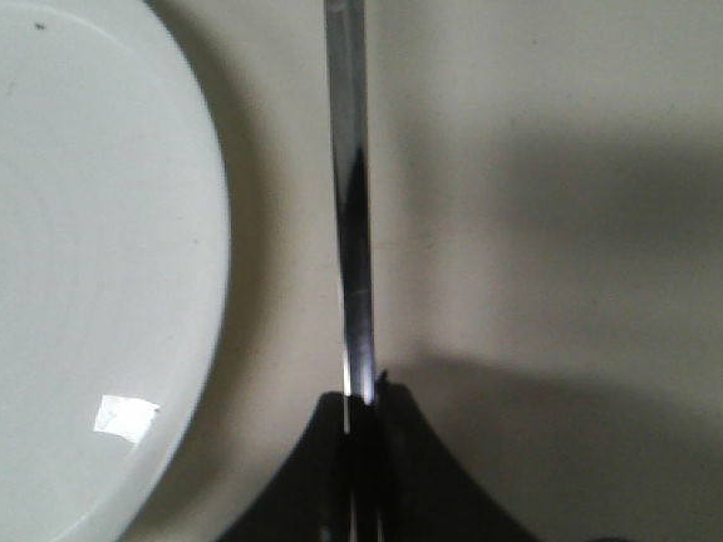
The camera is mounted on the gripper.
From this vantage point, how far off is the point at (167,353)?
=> approx. 15.0 centimetres
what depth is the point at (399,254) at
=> approx. 14.8 centimetres
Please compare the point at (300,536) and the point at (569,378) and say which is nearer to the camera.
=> the point at (300,536)
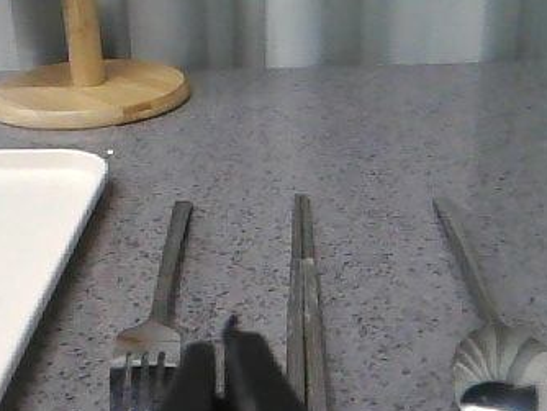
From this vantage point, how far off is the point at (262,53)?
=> approx. 66.8 centimetres
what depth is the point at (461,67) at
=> approx. 65.1 centimetres
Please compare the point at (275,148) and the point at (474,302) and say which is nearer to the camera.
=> the point at (474,302)
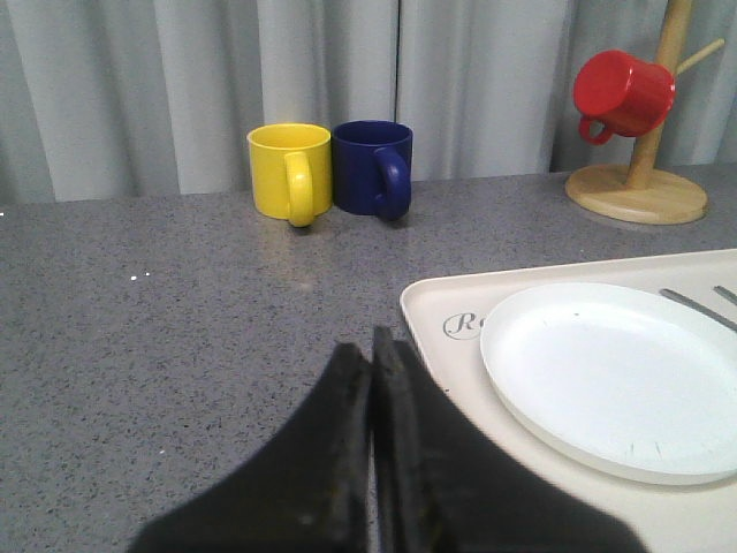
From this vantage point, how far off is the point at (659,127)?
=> approx. 60.1 centimetres
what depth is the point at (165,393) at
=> approx. 37.4 centimetres
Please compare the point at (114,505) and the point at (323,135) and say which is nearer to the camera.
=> the point at (114,505)
